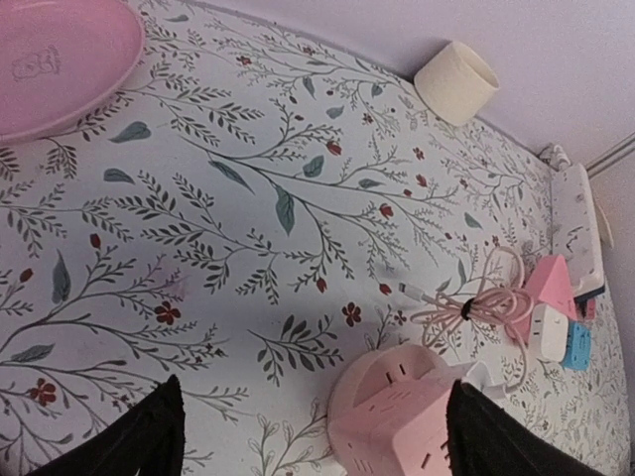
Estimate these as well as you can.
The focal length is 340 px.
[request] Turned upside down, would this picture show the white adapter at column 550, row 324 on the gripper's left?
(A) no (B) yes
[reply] B
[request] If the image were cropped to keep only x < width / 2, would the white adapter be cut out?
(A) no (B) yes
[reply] B
